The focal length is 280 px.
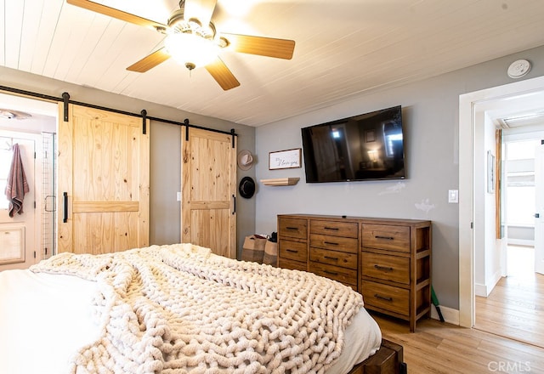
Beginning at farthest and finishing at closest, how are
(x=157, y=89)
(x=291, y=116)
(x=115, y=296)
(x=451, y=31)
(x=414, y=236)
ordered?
(x=291, y=116) > (x=157, y=89) > (x=414, y=236) > (x=451, y=31) > (x=115, y=296)

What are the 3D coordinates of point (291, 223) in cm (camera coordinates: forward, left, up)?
(331, -23, -43)

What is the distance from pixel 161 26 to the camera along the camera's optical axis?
61.4 inches

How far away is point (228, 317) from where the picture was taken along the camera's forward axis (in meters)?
0.95

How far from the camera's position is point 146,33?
1.96 meters

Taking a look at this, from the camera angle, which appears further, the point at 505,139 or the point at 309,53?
the point at 505,139

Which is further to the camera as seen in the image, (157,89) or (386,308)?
(157,89)

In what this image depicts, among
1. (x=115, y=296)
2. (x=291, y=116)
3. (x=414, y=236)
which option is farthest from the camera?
(x=291, y=116)

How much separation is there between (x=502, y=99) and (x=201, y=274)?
2696 mm

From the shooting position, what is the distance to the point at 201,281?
1.40 m

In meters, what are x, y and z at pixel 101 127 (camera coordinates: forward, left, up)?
(2.97, 1.82, 0.64)

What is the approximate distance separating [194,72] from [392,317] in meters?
2.97

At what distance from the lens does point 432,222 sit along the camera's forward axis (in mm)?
2648

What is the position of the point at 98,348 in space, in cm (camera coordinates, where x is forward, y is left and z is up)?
(80, 50, -47)

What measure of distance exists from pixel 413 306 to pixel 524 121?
3.76 meters

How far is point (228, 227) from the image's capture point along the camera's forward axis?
4039mm

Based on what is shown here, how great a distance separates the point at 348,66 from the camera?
8.05 ft

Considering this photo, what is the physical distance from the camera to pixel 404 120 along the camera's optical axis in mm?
2846

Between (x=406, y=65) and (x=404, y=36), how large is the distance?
0.50m

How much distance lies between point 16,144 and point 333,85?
4.38m

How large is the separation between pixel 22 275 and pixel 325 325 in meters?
1.86

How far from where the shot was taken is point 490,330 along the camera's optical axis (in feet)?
7.83

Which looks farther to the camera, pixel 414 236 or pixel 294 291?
pixel 414 236
